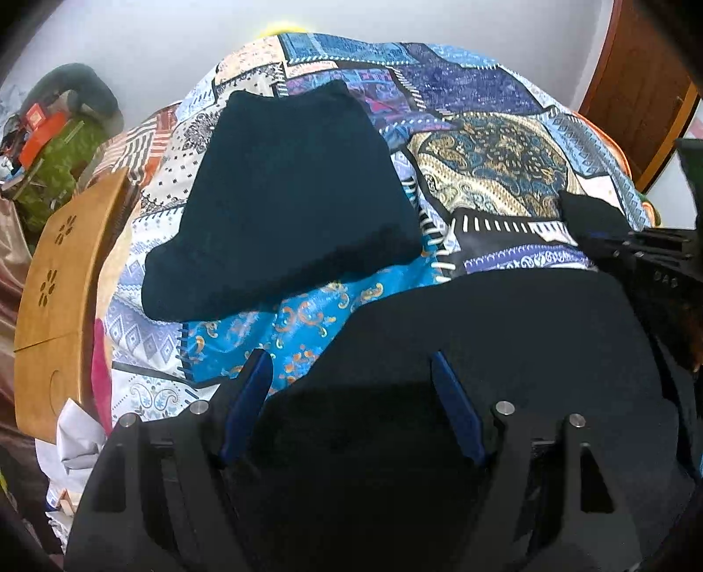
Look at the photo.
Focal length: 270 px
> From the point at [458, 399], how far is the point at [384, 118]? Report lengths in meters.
0.339 meters
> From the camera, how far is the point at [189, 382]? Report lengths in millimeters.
187 millimeters
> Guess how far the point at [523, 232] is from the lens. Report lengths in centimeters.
16.5 centimeters
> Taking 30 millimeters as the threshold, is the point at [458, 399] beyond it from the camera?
yes
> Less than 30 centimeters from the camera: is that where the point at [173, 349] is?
yes
